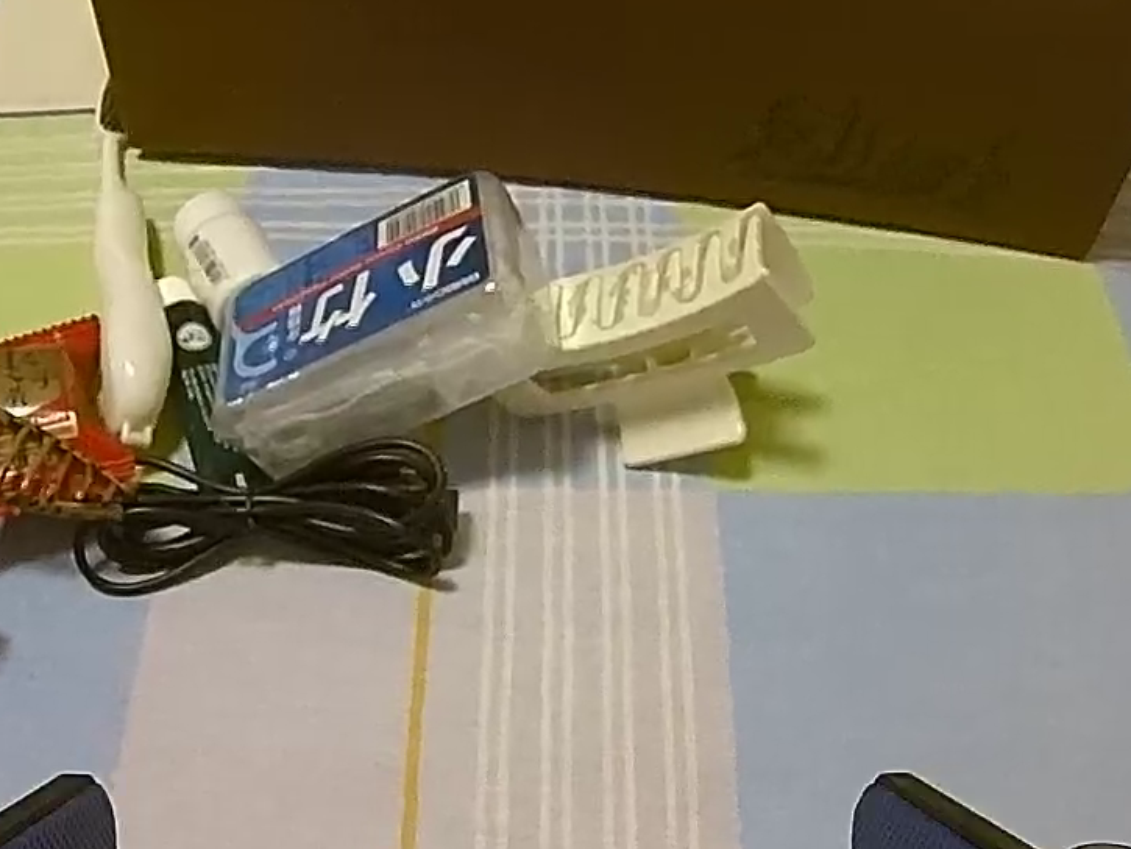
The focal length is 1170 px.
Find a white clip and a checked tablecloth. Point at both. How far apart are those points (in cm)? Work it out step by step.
White clip: pixel (673, 345), depth ≈ 28.4 cm
Checked tablecloth: pixel (790, 673), depth ≈ 27.4 cm
Difference in the image plane ≈ 8.5 cm
Depth difference = 28.4 - 27.4 = 1.0 cm
Distance = √(difference in the image plane² + depth difference²) = √(8.5² + 1.0²) = 8.6 cm
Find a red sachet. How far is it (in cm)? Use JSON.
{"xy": [25, 384], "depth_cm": 29.0}
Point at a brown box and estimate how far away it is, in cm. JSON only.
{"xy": [634, 49], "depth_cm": 32.3}
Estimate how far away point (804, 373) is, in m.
0.328
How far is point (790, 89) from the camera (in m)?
0.324
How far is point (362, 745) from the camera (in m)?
0.266
